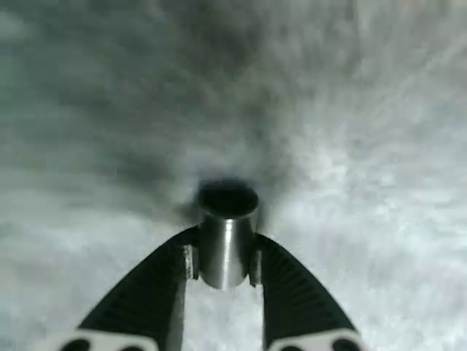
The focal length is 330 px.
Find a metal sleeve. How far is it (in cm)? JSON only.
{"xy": [227, 227], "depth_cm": 10.7}
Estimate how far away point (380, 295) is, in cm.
15.0
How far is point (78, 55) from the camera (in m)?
0.11
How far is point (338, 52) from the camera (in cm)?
10.4
